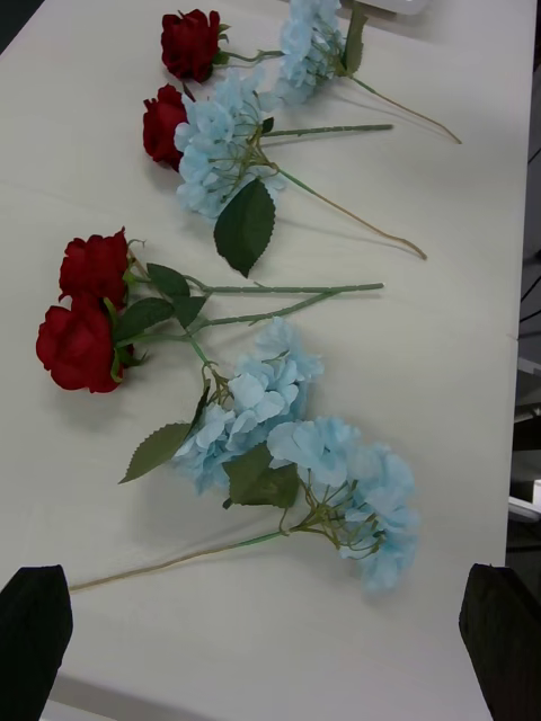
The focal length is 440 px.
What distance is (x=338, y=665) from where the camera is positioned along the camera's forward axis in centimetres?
36.8

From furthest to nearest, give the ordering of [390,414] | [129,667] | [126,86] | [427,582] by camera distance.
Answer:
[126,86], [390,414], [427,582], [129,667]

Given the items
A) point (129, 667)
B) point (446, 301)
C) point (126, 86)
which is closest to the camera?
point (129, 667)

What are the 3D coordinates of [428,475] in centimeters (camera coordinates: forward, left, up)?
(43.7, -16.0, -11.4)

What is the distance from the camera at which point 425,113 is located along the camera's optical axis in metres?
0.633

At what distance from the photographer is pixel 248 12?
0.672 m

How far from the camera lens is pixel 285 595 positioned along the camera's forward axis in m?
0.383

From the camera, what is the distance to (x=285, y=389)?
35.6cm

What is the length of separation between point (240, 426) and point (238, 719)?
23.6 centimetres

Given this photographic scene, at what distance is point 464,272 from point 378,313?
0.133m

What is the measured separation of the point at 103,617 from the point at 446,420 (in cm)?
37.0

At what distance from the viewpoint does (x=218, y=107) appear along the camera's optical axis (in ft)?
1.445

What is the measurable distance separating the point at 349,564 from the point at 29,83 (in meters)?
0.688

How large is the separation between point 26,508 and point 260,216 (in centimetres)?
35.8

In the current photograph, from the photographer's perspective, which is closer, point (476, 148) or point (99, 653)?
point (99, 653)

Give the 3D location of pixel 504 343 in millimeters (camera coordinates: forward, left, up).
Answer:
(505, -271, 21)

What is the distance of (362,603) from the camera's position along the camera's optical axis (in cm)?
38.8

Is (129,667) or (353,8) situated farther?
(353,8)

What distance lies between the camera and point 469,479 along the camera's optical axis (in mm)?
441

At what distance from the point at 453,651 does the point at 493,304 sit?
0.367 metres

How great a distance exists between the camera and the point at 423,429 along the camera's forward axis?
45.4 cm

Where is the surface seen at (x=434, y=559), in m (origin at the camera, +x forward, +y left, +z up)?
(0.409, -0.155, -0.185)
